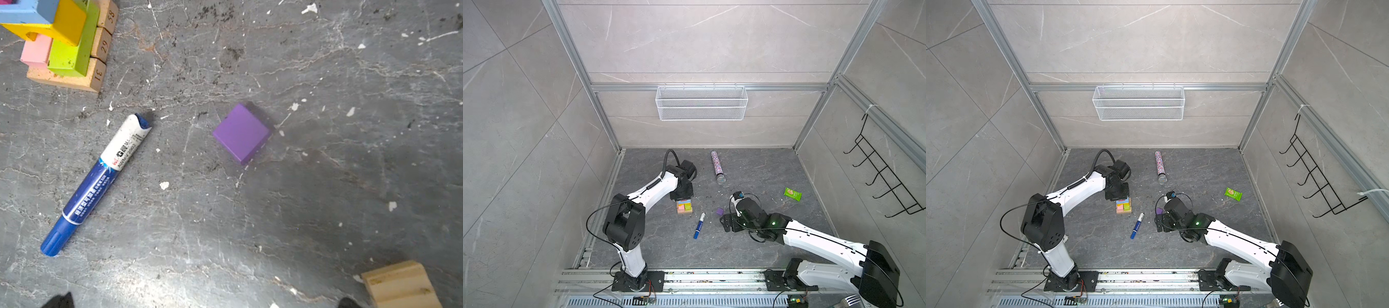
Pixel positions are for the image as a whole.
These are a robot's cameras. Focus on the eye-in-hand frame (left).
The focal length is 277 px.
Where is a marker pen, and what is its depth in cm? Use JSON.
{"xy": [97, 180], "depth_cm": 21.6}
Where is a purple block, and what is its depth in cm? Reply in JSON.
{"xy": [241, 131], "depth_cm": 19.4}
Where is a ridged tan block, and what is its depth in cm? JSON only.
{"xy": [403, 295], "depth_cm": 15.3}
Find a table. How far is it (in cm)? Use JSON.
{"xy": [381, 53], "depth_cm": 19.0}
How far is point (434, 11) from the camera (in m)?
0.185
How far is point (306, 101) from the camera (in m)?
0.199
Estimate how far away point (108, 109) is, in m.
0.246
